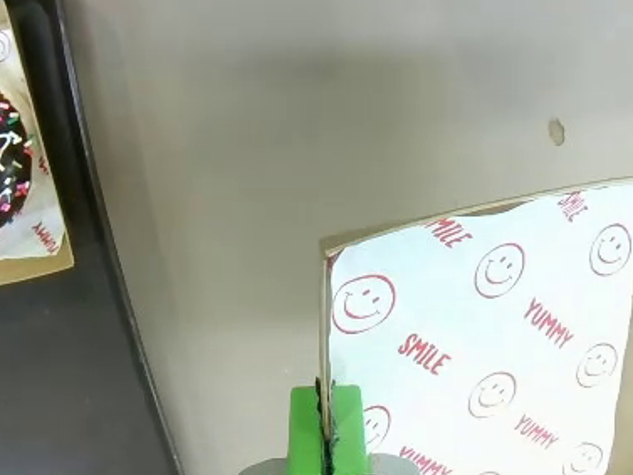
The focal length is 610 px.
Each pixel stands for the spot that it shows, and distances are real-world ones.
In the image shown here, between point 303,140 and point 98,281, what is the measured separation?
0.477 feet

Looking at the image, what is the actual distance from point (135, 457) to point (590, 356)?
1.056 feet

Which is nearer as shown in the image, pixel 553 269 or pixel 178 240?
pixel 553 269

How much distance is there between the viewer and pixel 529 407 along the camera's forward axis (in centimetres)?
19.5

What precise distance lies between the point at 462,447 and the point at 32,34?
0.282 m

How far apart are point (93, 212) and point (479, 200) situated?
0.719ft

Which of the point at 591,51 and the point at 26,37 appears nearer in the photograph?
the point at 26,37

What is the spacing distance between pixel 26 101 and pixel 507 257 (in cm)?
23.1

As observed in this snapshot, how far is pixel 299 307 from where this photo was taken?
1.183 ft

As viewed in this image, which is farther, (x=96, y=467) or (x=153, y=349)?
(x=96, y=467)

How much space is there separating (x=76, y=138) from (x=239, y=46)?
0.331 ft

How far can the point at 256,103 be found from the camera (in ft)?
1.026

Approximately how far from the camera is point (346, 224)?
34.1 cm

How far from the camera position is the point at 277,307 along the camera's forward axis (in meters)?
0.360

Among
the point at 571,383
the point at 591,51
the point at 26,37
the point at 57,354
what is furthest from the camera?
the point at 57,354

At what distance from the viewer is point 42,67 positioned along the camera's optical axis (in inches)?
11.51

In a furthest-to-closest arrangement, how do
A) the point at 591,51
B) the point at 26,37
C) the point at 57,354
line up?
the point at 57,354
the point at 591,51
the point at 26,37

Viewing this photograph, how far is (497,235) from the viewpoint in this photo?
16.7 centimetres

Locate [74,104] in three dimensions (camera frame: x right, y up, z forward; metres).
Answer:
(-0.128, 0.070, 0.301)

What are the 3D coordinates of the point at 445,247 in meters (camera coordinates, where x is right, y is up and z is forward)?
(0.035, -0.003, 0.162)

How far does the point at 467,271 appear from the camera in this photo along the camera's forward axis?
0.168 m

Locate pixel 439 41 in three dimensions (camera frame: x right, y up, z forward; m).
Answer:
(0.065, 0.104, 0.305)

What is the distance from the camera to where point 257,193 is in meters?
0.332
